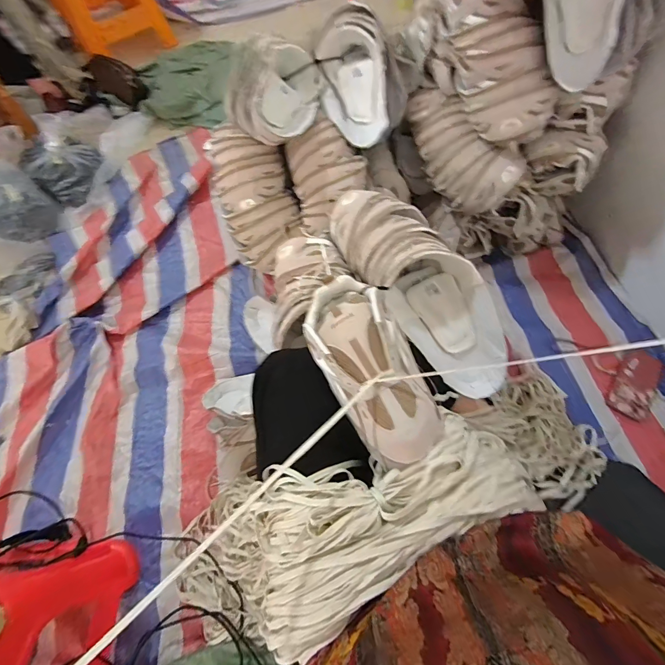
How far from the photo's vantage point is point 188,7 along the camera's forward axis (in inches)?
62.33

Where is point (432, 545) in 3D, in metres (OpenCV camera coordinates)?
(0.105, 0.218, 0.381)

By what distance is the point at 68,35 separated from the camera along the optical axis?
141.9 cm

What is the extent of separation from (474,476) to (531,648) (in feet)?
0.61

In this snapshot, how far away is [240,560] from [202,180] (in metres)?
0.99

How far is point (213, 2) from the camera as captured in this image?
1.62 metres

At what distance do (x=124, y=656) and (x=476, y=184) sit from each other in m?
1.07

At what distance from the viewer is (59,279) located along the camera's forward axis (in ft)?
3.25

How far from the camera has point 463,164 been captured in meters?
0.71

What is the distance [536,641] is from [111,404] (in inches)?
34.77

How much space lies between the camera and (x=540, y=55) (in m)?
0.55

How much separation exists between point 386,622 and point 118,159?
1438mm

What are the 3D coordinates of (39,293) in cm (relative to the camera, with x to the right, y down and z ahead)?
(-79.1, -11.1, 98.4)

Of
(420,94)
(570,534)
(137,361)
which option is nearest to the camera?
(570,534)

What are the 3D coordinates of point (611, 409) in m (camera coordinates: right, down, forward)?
(0.594, 0.161, 0.744)

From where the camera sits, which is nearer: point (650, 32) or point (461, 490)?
point (461, 490)

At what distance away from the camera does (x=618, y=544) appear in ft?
1.22

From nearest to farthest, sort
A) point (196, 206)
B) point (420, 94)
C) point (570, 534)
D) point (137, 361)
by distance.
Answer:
1. point (570, 534)
2. point (420, 94)
3. point (137, 361)
4. point (196, 206)

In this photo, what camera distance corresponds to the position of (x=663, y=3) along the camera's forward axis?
0.51 meters

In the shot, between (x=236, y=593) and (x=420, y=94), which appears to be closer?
(x=236, y=593)

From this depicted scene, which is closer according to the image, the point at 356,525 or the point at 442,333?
the point at 356,525

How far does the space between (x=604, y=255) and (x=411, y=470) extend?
856 mm

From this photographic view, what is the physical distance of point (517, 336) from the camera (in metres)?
0.82
